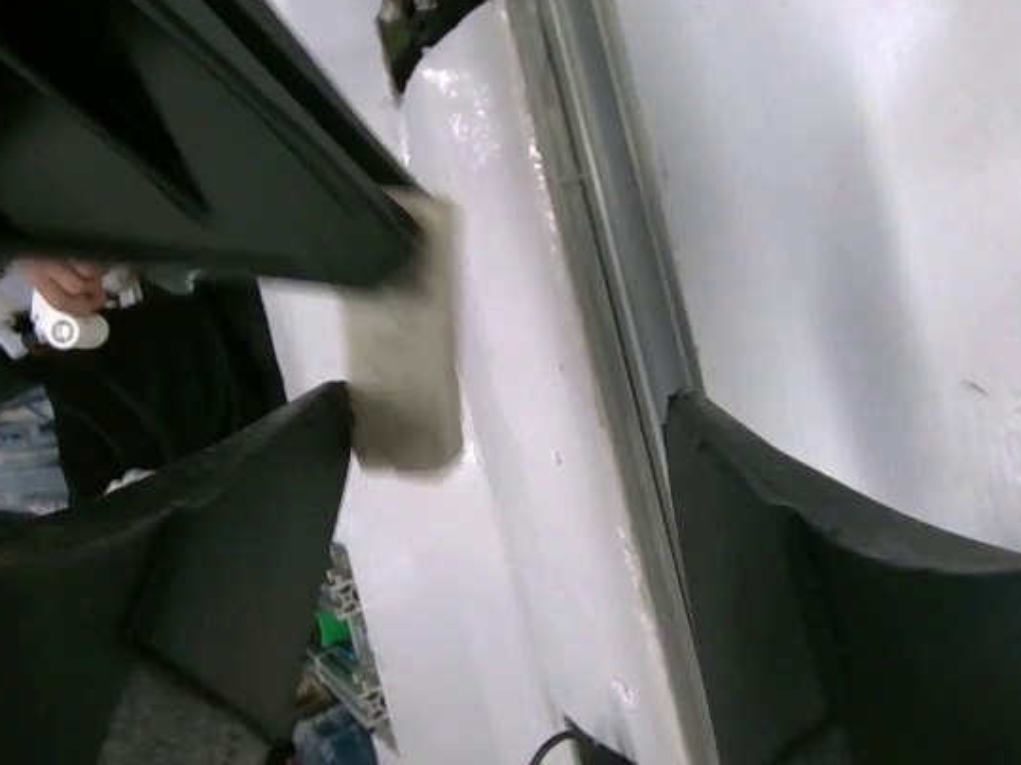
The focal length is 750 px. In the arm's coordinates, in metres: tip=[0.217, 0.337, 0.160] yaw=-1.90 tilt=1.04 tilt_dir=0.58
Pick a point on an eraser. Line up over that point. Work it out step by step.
Eraser: at (406, 349)
Where the gripper would land: (506, 400)
Offset right in the picture ≈ -0.002 m
Offset up in the picture ≈ 0.014 m
Picture right, in the arm's axes = (cos(yaw), sin(yaw)) = (cos(-1.90), sin(-1.90)) = (-0.323, -0.946)
Picture up, in the arm's axes = (-sin(yaw), cos(yaw)) = (0.946, -0.323)
Move = offset right × picture right + offset up × picture up = -0.002 × (-0.323, -0.946) + 0.014 × (0.946, -0.323) = (0.014, -0.003) m
Goal = tip + move = (0.217, 0.337) + (0.014, -0.003) = (0.231, 0.334) m
Distance to move = √(0.014² + (-0.003)²) = 0.014 m
Lined up before the move (within 0.02 m)? 0.014 < 0.02, so yes
